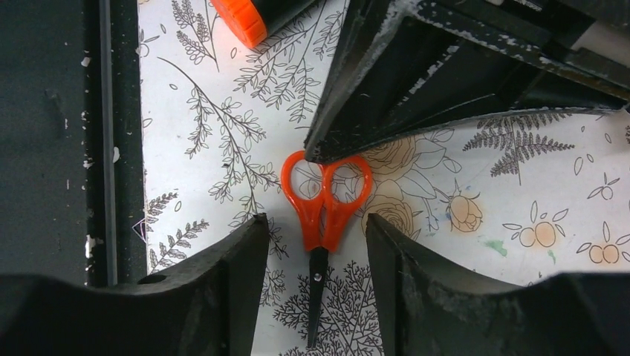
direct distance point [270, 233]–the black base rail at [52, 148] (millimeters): 109
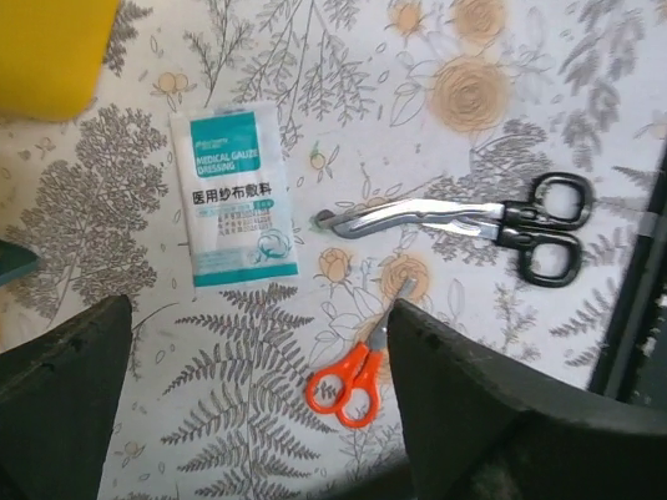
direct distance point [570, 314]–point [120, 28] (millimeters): 296
